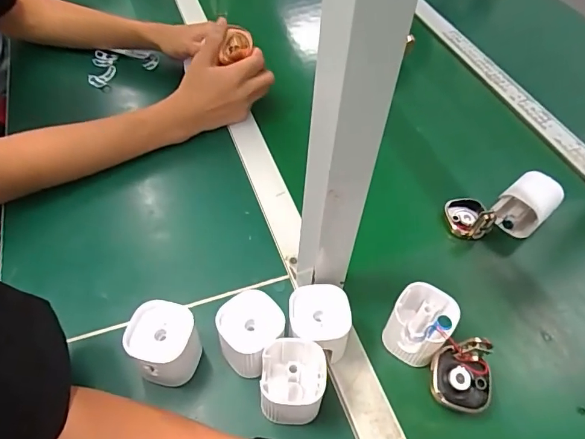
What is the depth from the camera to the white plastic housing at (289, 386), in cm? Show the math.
Edge pixels: (293, 337), (293, 425)
Actual span parallel to the image plane ≈ 7.7 cm
Span in the image = 425 - 337 = 88 px
Focal length ≈ 450 px
Depth = focal length * actual span / span in the image = 450 * 7.7 / 88 = 39.4 cm
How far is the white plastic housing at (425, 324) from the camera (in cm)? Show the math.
Edge pixels: (442, 290), (398, 359)
Actual span parallel to the image plane ≈ 7.9 cm
Span in the image = sqrt((442 - 398)^2 + (359 - 290)^2) = 82 px
Depth = focal length * actual span / span in the image = 450 * 7.9 / 82 = 43.4 cm
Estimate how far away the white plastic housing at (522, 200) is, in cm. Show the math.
Edge pixels: (551, 177), (501, 229)
Actual span parallel to the image plane ≈ 8.8 cm
Span in the image = sqrt((551 - 501)^2 + (229 - 177)^2) = 72 px
Depth = focal length * actual span / span in the image = 450 * 8.8 / 72 = 55.0 cm
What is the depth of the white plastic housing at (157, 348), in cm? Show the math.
Edge pixels: (161, 300), (161, 385)
Actual span parallel to the image plane ≈ 7.8 cm
Span in the image = 385 - 300 = 85 px
Depth = focal length * actual span / span in the image = 450 * 7.8 / 85 = 41.3 cm
